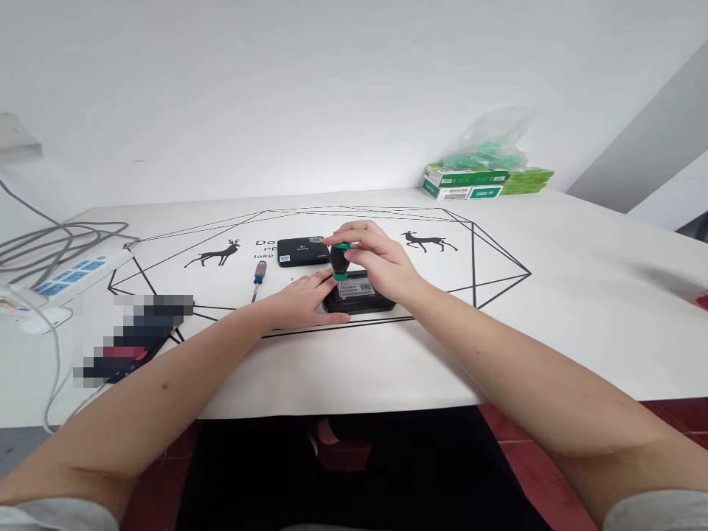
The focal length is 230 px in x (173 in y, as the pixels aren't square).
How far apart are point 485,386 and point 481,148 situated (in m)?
0.81

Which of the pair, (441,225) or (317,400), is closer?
(317,400)

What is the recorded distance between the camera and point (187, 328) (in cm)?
32.2

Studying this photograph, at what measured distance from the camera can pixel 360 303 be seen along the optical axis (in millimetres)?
374

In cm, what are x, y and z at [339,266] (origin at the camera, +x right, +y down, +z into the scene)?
(-2.1, 0.1, 30.1)

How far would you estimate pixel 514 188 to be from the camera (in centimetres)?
80.9

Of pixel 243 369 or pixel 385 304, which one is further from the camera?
pixel 385 304

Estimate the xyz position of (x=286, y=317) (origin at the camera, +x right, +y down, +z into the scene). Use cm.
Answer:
(-9.2, 9.3, 30.4)

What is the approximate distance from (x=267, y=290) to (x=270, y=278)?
3.6 centimetres

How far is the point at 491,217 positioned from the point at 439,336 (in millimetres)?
546

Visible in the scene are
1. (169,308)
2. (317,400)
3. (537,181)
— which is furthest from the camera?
(537,181)

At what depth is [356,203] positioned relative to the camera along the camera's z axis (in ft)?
2.41

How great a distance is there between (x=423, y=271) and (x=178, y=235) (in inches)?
24.07

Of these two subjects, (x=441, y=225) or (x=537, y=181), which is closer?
(x=441, y=225)

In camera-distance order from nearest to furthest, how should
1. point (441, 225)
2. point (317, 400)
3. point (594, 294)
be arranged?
point (317, 400), point (594, 294), point (441, 225)

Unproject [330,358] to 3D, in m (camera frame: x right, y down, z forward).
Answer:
(-0.033, 0.161, 0.305)

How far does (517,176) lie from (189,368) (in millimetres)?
985

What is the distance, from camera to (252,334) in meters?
0.28

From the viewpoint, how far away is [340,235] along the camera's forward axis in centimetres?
25.8

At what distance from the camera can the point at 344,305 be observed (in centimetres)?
36.6

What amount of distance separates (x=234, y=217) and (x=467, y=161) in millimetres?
716

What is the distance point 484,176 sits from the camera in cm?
74.6

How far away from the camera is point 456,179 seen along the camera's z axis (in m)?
0.73
